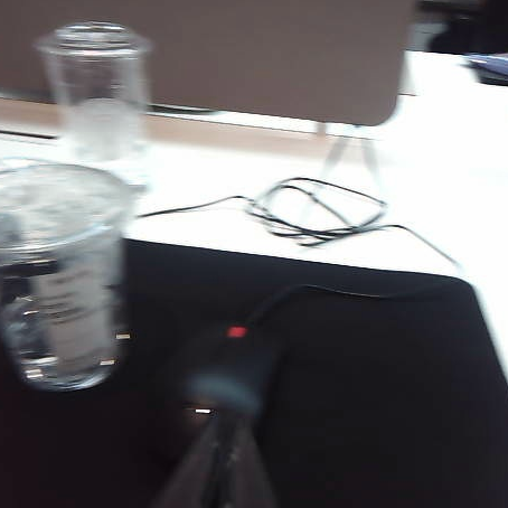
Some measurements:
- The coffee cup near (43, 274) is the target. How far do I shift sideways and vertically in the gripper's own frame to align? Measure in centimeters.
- Left 10.4 cm, down 5.8 cm.
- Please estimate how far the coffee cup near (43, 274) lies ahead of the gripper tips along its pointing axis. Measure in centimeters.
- Roughly 13.1 cm.
